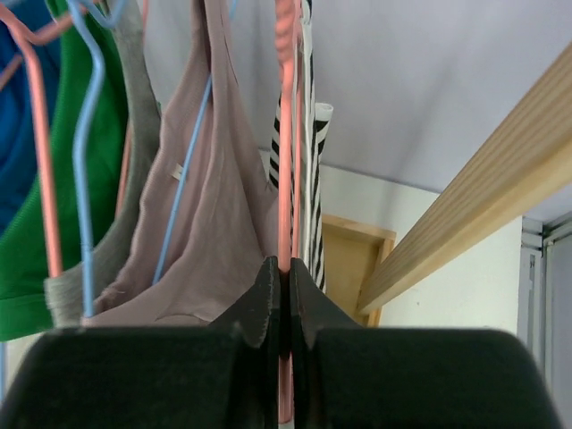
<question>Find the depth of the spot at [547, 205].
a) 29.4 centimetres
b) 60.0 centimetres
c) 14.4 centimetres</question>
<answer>b</answer>
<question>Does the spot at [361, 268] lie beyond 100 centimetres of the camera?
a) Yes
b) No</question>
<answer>b</answer>
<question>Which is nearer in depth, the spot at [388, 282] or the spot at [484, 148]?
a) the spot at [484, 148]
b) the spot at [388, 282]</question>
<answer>a</answer>
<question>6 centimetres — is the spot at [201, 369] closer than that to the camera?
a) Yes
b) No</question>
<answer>a</answer>
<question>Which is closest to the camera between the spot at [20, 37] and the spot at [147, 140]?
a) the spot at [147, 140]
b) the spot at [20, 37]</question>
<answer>b</answer>
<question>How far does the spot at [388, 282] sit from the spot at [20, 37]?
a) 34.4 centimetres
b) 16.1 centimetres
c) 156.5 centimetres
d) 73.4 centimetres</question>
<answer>a</answer>
